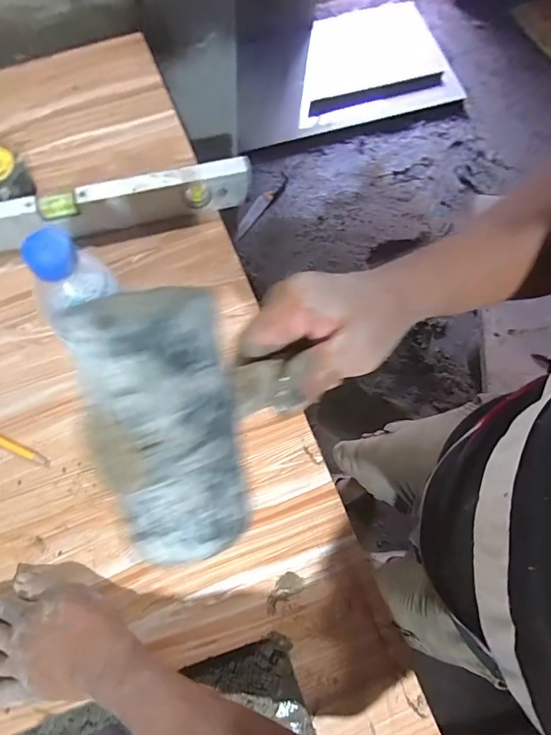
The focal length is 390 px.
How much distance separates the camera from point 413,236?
68.30 inches

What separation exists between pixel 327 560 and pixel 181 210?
1.519ft

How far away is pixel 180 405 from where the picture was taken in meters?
0.14

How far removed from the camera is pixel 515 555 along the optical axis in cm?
26.9

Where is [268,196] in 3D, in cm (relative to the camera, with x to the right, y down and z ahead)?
(-5.6, -71.8, 193.7)

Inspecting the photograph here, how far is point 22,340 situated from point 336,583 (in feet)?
1.48

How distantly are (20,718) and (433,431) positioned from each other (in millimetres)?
644

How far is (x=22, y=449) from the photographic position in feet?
1.31

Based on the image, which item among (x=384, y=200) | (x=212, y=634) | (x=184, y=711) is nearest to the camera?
(x=184, y=711)

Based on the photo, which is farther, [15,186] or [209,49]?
[209,49]

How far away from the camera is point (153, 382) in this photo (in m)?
0.14

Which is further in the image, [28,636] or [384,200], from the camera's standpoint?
[384,200]

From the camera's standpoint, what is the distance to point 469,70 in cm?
234.0

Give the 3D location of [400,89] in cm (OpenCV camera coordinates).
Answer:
(59.0, -132.1, 232.4)

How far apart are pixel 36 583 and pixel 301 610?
0.26 m

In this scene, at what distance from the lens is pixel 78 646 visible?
288 mm

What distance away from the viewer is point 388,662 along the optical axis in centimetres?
35.2

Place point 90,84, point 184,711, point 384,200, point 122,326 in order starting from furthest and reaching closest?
point 384,200 > point 90,84 > point 184,711 > point 122,326

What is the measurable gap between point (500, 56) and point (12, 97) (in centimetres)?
251.3

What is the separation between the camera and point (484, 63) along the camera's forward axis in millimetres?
2374

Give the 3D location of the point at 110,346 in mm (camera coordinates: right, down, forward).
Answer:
(-60, -5, 139)

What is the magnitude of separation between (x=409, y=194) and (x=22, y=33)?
1692mm

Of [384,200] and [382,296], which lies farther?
[384,200]
